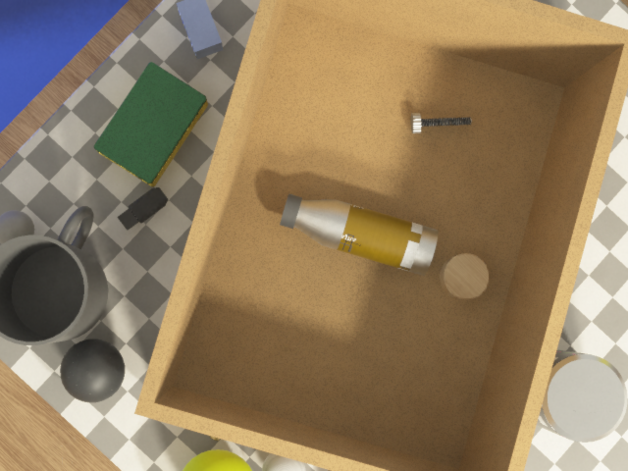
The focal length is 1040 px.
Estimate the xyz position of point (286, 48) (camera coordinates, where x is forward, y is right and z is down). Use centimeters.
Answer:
(98.8, -2.6, -17.7)

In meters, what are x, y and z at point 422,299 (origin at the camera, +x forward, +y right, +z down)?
(0.977, 0.102, 0.060)

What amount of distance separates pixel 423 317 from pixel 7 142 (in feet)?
3.069

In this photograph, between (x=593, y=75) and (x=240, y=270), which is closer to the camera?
(x=593, y=75)

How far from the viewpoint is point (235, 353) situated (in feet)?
3.167

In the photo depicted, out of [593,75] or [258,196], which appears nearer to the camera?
[593,75]

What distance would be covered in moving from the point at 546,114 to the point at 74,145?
448 mm

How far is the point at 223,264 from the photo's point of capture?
97.1 centimetres

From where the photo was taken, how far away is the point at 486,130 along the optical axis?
3.253 ft

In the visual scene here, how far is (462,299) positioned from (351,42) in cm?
26.5

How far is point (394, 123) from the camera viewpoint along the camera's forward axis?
0.988 metres

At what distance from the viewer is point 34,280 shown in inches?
37.80

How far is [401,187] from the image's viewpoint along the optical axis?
98.4 cm

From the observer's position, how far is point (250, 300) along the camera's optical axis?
0.969 m

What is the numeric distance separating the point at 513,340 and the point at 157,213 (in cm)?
34.6

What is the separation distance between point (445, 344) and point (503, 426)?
13.7 cm

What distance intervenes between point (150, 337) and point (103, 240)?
0.099 meters

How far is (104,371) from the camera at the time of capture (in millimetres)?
909

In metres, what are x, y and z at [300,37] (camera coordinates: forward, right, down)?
(0.989, -0.013, -0.188)

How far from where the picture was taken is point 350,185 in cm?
98.2
